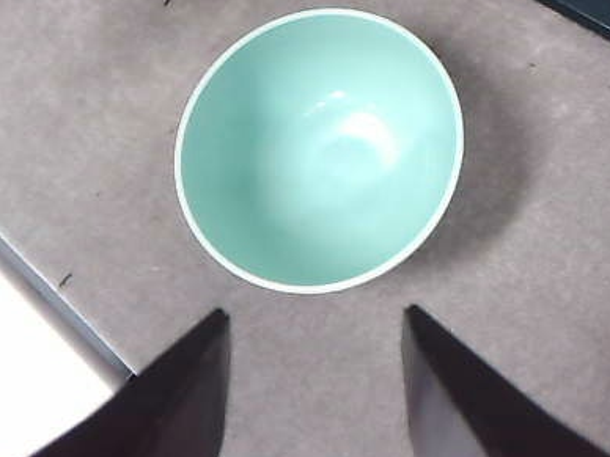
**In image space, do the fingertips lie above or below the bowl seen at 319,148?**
below

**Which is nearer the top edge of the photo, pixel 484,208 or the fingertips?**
pixel 484,208

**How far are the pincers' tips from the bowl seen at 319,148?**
22.1 cm

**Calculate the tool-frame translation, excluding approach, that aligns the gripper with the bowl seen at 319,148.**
right by 0.3 cm, then down by 4.5 cm

